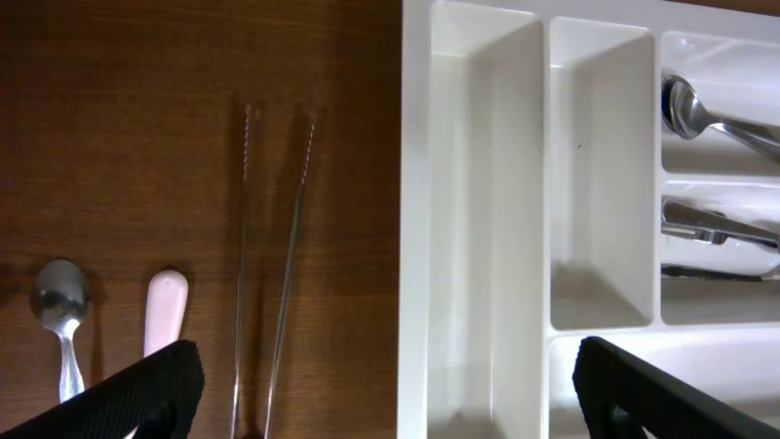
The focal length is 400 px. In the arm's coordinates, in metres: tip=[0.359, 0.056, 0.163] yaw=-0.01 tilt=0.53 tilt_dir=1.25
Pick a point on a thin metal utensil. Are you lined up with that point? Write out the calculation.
Thin metal utensil: at (301, 187)
Spot straight below the gripper: (342, 282)
Error right in the picture ≈ -0.029 m
Error up in the picture ≈ 0.063 m
Picture right, in the arm's axes = (cos(yaw), sin(yaw)) = (cos(-0.01), sin(-0.01)) = (1.000, -0.010)
Picture up, in the arm's axes = (-sin(yaw), cos(yaw)) = (0.010, 1.000)
Move = error right × picture right + error up × picture up = -0.029 × (1.000, -0.010) + 0.063 × (0.010, 1.000) = (-0.028, 0.063) m
Goal = tip + move = (0.359, 0.056) + (-0.028, 0.063) = (0.331, 0.119) m
Distance to move = √((-0.028)² + 0.063²) = 0.069 m
Lined up (within 0.02 m)? 0.069 ≥ 0.02, so no
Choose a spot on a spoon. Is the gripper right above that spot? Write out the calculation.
Spoon: at (61, 293)
Spot straight below the gripper: (342, 282)
Error right in the picture ≈ -0.165 m
Error up in the picture ≈ -0.005 m
Picture right, in the arm's axes = (cos(yaw), sin(yaw)) = (cos(-0.01), sin(-0.01)) = (1.000, -0.010)
Picture up, in the arm's axes = (-sin(yaw), cos(yaw)) = (0.010, 1.000)
Move = error right × picture right + error up × picture up = -0.165 × (1.000, -0.010) + (-0.005) × (0.010, 1.000) = (-0.165, -0.003) m
Goal = tip + move = (0.359, 0.056) + (-0.165, -0.003) = (0.194, 0.053) m
Distance to move = √((-0.165)² + (-0.003)²) = 0.165 m
Lined up (within 0.02 m)? 0.165 ≥ 0.02, so no
